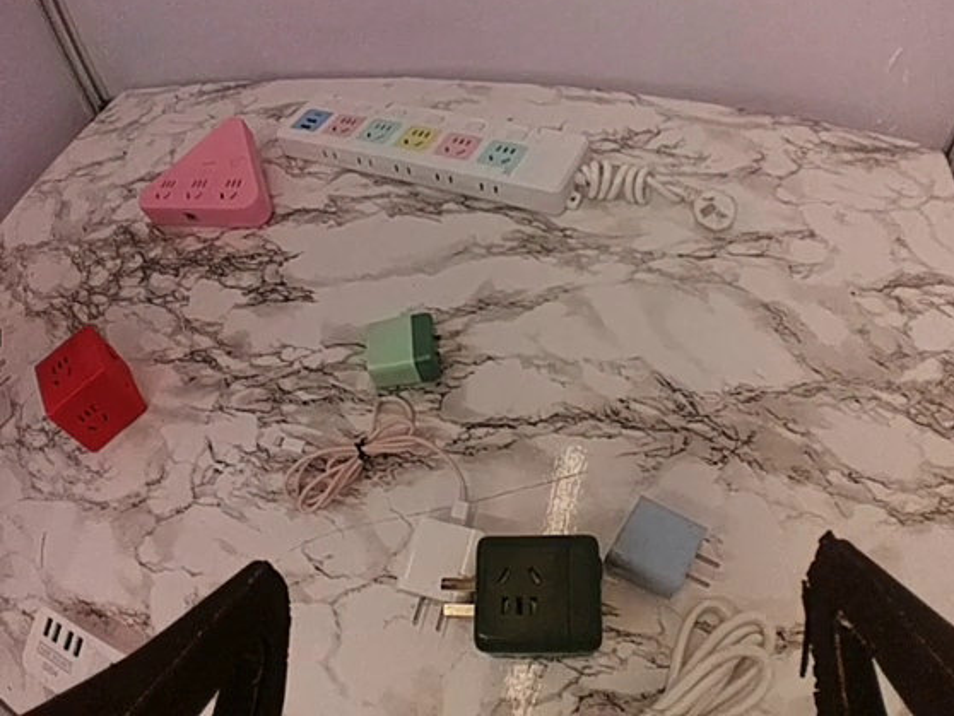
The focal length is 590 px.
If the photo were flipped horizontally, which side would the red cube socket be on, right or left?
Right.

Between the red cube socket and the plug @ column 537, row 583, which would max() with key set to pixel x return, the red cube socket or the plug?
The plug.

Using the usual image convention with the origin at the top-left corner, which has a greater row index: the red cube socket or the long white power strip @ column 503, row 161?
The red cube socket.

